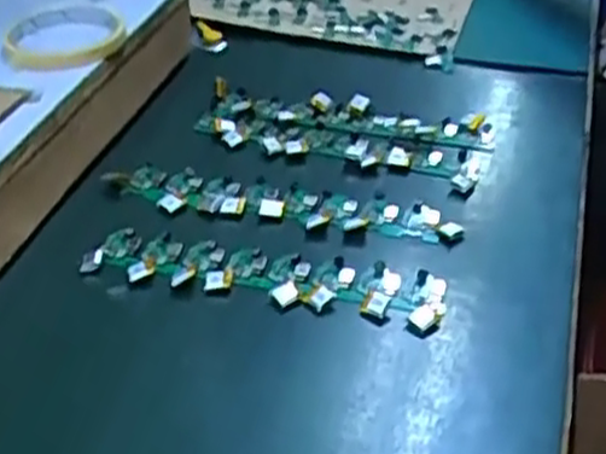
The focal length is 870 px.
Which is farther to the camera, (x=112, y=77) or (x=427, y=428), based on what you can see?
(x=112, y=77)

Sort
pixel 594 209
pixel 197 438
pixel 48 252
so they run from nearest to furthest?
pixel 197 438, pixel 48 252, pixel 594 209

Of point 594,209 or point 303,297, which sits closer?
point 303,297

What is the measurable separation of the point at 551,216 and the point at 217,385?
266mm

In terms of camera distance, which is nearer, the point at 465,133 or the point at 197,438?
the point at 197,438

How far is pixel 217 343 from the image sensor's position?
0.496m

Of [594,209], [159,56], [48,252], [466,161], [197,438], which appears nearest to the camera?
[197,438]

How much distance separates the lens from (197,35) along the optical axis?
836 millimetres

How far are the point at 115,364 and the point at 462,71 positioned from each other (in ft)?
1.466

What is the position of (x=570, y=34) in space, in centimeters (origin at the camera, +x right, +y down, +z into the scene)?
(26.8, -19.3, 88.5)

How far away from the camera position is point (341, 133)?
0.684 meters

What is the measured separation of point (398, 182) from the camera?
2.044ft

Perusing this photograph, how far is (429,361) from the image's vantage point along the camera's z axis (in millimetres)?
484

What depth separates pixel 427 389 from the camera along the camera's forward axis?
18.41 inches

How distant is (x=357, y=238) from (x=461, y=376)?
0.447 feet

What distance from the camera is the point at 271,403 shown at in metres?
0.465

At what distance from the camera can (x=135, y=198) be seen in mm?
621

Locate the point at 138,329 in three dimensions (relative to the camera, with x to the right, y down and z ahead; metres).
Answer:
(-0.096, 0.060, 0.507)

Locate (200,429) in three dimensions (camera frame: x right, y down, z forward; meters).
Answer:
(-0.053, 0.105, 0.448)

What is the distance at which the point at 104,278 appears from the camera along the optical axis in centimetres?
55.2

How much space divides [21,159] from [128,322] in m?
0.130

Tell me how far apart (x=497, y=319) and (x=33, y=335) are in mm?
272

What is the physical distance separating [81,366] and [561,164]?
0.372m
